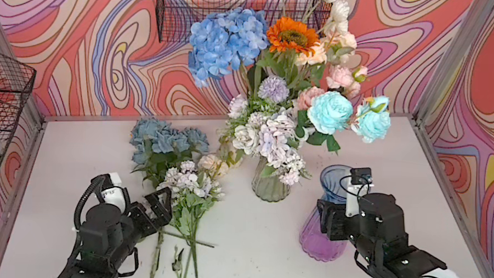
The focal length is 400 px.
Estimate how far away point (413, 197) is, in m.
1.061
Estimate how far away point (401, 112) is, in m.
1.304
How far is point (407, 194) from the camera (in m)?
1.067
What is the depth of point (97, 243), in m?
0.631
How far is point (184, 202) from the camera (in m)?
0.955
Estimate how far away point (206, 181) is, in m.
0.972
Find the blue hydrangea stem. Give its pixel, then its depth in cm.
(223, 41), 72.2 cm
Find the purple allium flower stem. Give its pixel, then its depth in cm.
(273, 88), 82.2 cm
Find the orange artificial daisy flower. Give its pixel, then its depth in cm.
(286, 33), 77.1 cm
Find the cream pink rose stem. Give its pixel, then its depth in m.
(335, 47), 0.853 m
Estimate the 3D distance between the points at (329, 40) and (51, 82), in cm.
79.4
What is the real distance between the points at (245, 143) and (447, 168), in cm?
72.3
